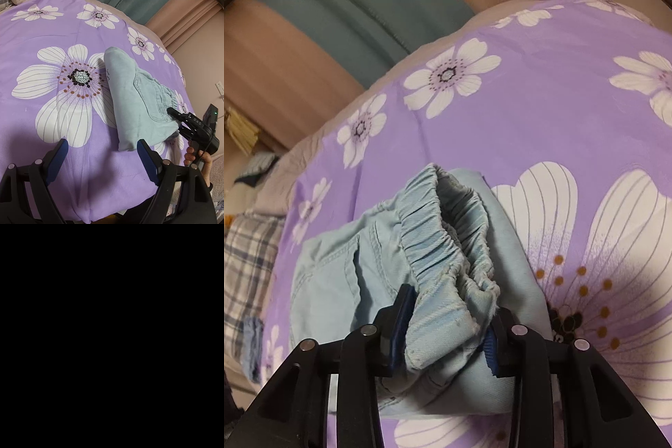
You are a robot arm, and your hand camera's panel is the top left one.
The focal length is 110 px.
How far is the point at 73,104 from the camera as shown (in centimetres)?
15.4

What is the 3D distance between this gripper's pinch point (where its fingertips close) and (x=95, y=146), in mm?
23

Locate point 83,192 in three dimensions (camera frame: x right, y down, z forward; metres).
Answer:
(-0.034, 0.103, 0.104)

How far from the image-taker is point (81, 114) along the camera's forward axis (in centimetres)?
15.2

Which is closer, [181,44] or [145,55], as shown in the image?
[145,55]

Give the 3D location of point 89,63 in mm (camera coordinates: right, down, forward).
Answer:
(-51, -114, 227)

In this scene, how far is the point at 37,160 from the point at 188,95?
156.9cm

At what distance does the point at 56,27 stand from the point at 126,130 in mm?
371

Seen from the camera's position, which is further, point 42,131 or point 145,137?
point 145,137

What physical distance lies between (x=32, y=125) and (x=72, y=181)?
0.087 metres

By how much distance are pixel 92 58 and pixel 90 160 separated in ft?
0.764

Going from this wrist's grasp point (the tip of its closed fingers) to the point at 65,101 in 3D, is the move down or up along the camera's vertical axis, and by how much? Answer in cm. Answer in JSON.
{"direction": "up", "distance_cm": 5.2}

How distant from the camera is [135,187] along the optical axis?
14.6cm

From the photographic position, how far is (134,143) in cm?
12.9

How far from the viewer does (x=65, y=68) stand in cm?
17.8

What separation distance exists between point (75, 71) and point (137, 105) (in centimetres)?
13.5

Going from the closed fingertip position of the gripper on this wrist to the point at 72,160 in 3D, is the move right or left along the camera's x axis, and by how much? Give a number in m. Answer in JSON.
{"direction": "left", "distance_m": 0.040}

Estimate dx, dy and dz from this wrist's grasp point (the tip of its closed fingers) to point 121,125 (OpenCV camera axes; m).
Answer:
(0.024, -0.017, 0.014)

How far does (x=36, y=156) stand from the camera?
0.093m

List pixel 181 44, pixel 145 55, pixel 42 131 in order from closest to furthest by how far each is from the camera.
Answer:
1. pixel 42 131
2. pixel 145 55
3. pixel 181 44

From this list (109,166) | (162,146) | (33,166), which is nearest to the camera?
(33,166)

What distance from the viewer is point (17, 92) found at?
106 millimetres

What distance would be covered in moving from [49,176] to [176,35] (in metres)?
1.874

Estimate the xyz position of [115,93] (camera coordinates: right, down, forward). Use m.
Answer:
(0.007, -0.030, 0.170)

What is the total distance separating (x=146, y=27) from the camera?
3.233ft

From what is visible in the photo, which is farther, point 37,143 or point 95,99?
point 95,99

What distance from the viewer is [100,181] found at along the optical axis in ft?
0.406
